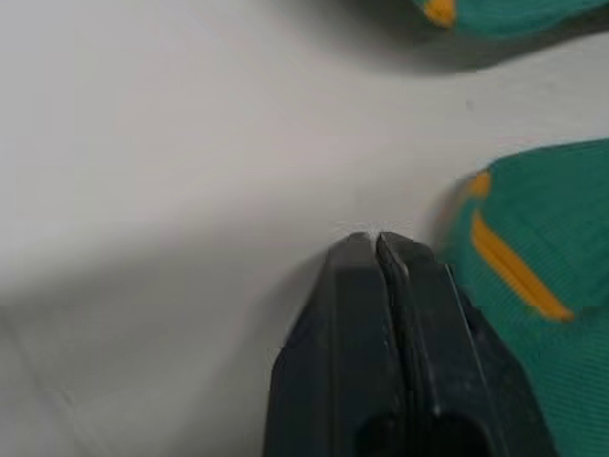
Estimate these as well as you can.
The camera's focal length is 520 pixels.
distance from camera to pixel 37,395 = 8.3 centimeters.
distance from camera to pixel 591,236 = 10.6 centimeters.
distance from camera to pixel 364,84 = 11.3 centimeters.
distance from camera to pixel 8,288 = 8.7 centimeters.
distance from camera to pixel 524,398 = 6.2 centimeters.
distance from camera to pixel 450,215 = 10.5 centimeters.
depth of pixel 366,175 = 10.6 centimeters.
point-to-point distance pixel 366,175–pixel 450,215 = 1.9 centimeters.
